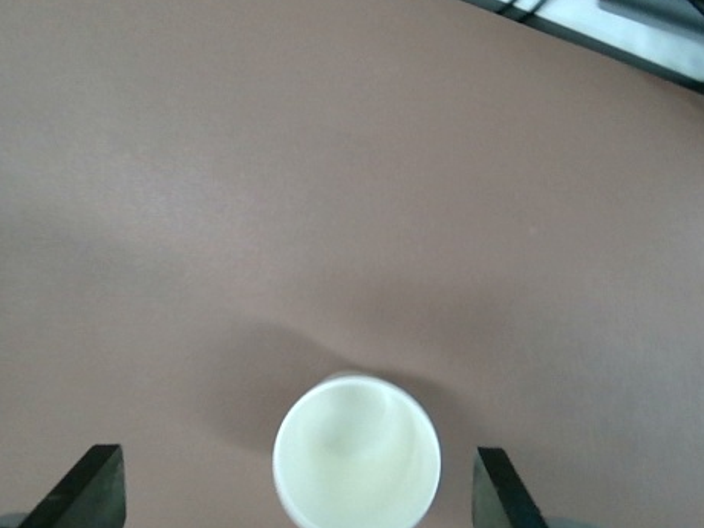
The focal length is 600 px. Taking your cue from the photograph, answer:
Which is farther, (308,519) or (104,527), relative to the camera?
(308,519)

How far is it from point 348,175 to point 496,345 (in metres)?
0.135

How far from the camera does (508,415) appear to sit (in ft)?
1.175

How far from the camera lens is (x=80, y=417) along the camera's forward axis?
1.153ft

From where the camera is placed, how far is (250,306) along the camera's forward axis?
0.354 m

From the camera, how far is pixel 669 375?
361 millimetres

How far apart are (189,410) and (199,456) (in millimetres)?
28

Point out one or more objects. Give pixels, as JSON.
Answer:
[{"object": "cup", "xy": [357, 459]}]

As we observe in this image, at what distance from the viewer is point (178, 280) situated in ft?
1.158

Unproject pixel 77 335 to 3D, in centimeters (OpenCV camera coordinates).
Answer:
(-16.5, 4.3, 35.1)

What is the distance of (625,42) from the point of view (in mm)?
364

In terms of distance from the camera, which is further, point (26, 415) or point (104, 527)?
point (26, 415)

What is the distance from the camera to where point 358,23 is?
356 mm

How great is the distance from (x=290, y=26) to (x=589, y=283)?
0.238 meters

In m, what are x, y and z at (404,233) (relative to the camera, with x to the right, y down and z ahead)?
(0.031, -0.018, 0.356)

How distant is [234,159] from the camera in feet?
1.160

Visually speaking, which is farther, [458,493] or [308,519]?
[458,493]

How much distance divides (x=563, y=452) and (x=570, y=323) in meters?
0.077
